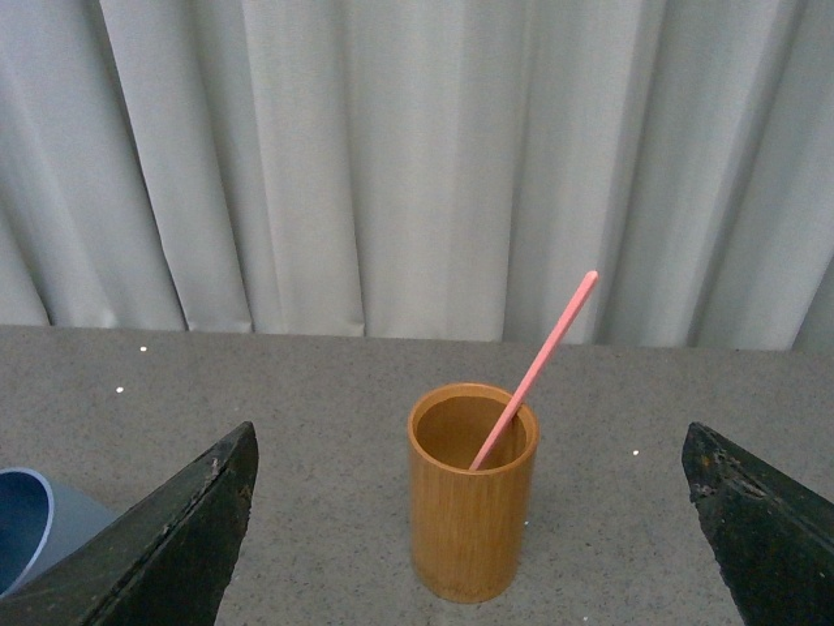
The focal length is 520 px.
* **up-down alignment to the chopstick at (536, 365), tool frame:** down 117 millimeters
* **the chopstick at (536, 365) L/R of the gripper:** right
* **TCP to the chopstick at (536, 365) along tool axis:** 189 millimeters
